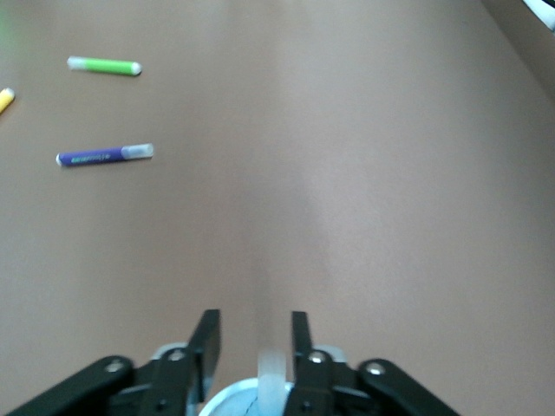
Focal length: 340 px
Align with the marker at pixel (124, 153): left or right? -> Left.
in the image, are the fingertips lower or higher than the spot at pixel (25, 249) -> In the image, the fingertips appear lower than the spot at pixel (25, 249).
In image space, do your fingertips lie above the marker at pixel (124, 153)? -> No.
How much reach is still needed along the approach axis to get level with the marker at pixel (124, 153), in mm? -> Roughly 265 mm ahead of the tips.
